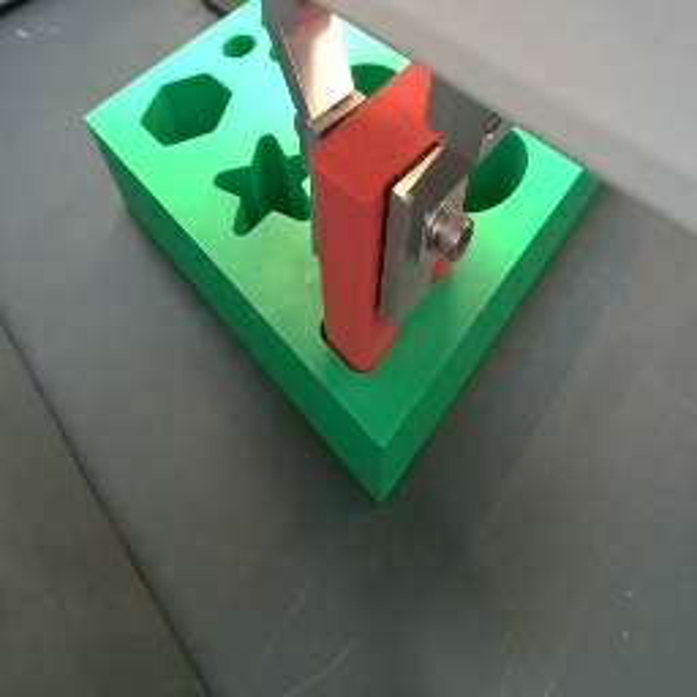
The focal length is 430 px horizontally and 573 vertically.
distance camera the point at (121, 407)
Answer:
0.225 metres.
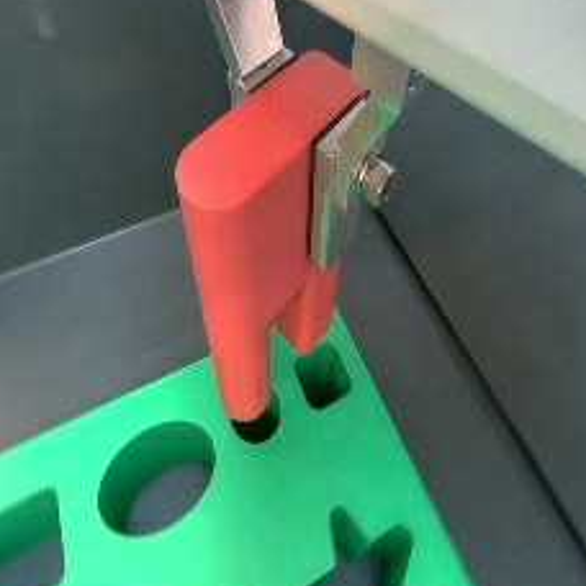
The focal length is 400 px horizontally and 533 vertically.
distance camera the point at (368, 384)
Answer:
0.223 metres.
